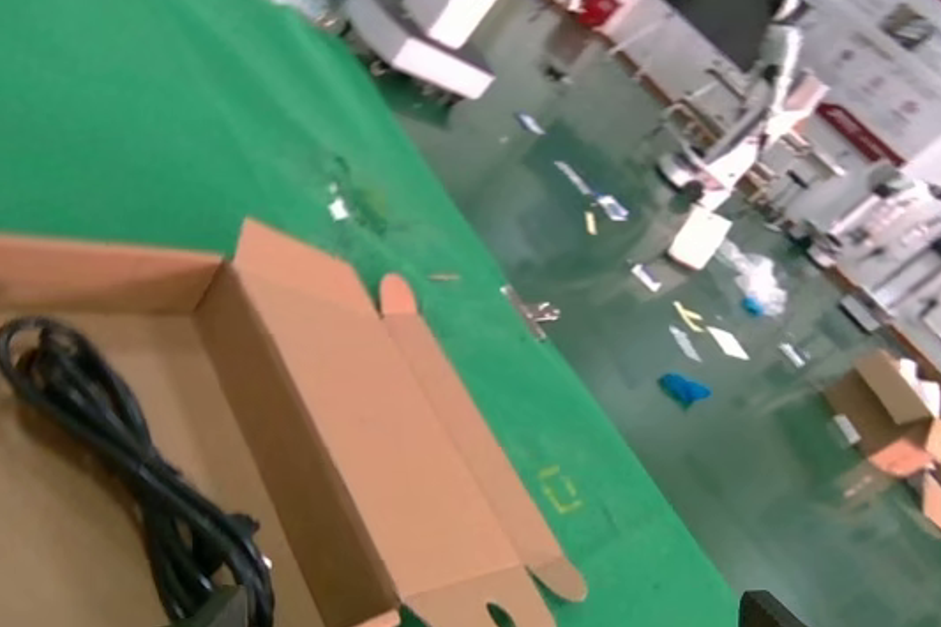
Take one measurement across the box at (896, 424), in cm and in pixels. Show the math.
Actual size ≈ 43.8 cm
Edge pixels: (862, 452), (927, 399)
Size in the image = sqrt((927 - 862)^2 + (452 - 399)^2) = 84 px
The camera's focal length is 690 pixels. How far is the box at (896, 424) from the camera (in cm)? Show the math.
Depth = focal length * actual size / size in the image = 690 * 43.8 / 84 = 359.8 cm
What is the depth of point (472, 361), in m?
0.63
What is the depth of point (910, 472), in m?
3.77
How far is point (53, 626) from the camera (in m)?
0.29
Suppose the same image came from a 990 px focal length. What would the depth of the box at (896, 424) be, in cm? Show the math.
Depth = focal length * actual size / size in the image = 990 * 43.8 / 84 = 516.2 cm
